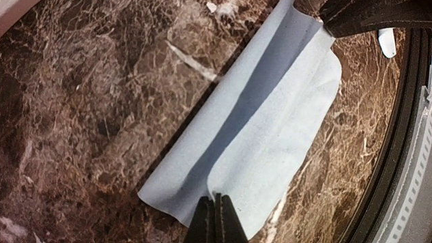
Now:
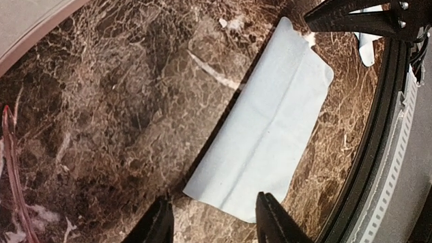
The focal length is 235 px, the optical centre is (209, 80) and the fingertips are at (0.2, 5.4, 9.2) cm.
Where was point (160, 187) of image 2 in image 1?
[135, 205]
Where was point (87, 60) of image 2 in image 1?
[48, 57]
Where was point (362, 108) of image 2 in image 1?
[384, 106]
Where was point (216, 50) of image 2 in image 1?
[203, 39]
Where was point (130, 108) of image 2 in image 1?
[97, 112]
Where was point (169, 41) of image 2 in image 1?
[144, 31]
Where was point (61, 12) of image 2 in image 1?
[17, 4]
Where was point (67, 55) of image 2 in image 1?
[29, 53]
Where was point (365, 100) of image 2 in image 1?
[387, 97]
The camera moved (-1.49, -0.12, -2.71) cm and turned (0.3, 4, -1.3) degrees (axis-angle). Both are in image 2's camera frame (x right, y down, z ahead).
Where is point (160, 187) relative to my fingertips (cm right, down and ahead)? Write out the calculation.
Same point in image 1: (135, 205)
Lens distortion: too large to triangulate
Depth by eye ≈ 11.8 cm
Right of the camera ≈ -2.7 cm
Down from the camera ≈ 5.9 cm
Offset = (right, down, depth) - fingertips = (-2.7, 5.9, 11.8) - (0.2, 5.4, 9.2) = (-2.9, 0.5, 2.6) cm
Would closing now pinch that exact spot? no
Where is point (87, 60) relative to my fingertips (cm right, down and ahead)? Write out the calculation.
Same point in image 1: (48, 57)
Lens distortion: too large to triangulate
Depth by eye ≈ 11.1 cm
Right of the camera ≈ -6.4 cm
Down from the camera ≈ -1.1 cm
Offset = (right, down, depth) - fingertips = (-6.4, -1.1, 11.1) - (0.2, 5.4, 9.2) = (-6.6, -6.5, 1.9) cm
Would closing now pinch that exact spot? no
